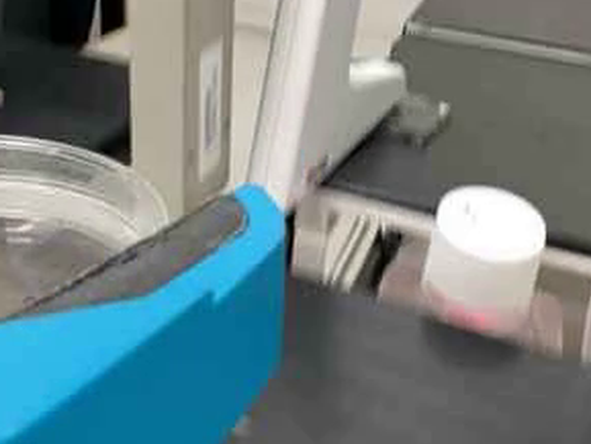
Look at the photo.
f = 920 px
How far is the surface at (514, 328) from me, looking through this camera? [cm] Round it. 33cm.
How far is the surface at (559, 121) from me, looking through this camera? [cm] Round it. 49cm.
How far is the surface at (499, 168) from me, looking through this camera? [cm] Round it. 43cm.
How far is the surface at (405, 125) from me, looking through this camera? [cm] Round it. 46cm.
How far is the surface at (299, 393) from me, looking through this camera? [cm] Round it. 28cm.
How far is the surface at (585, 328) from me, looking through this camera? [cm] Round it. 35cm.
